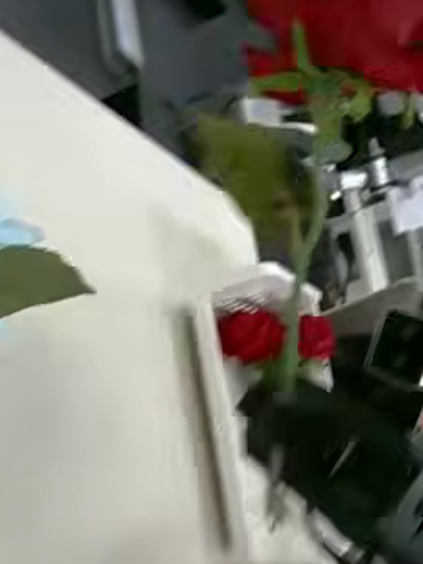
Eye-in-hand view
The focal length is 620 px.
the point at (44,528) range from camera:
42.9 cm
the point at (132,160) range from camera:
75.3 cm
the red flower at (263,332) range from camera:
81.7 cm
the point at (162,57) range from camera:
311.4 cm
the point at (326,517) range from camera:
33.0 cm
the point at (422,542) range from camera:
36.1 cm
